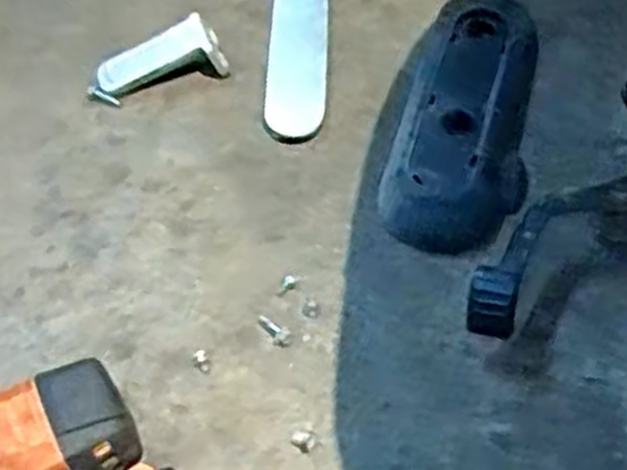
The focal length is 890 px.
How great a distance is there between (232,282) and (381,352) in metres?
0.133

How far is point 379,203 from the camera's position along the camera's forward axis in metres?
0.745

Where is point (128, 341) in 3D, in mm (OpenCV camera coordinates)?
(-139, 81, 683)

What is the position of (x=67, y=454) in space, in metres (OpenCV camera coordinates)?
(-0.107, 0.096, 0.392)

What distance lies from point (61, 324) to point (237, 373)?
141mm

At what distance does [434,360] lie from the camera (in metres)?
0.673

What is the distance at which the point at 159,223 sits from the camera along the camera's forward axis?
2.445 feet

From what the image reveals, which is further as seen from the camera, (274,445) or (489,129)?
(489,129)

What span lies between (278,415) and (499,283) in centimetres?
18.8

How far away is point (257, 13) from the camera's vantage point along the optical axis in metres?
0.889

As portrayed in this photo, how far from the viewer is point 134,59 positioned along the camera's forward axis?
817 millimetres

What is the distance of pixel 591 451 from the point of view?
62.1cm

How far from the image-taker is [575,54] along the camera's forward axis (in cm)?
84.9

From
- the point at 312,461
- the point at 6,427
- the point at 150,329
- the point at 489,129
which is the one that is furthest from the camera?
the point at 489,129

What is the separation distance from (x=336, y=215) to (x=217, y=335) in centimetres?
14.7

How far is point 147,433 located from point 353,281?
0.198m

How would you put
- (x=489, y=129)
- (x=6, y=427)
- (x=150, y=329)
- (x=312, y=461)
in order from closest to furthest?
1. (x=6, y=427)
2. (x=312, y=461)
3. (x=150, y=329)
4. (x=489, y=129)

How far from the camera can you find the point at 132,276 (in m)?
0.720

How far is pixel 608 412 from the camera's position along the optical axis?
2.099ft

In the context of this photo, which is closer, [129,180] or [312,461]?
[312,461]

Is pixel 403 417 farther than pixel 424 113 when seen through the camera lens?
No

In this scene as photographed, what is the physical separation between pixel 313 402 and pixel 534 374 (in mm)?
171

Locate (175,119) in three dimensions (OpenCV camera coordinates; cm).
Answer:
(-12.4, -10.4, 81.9)
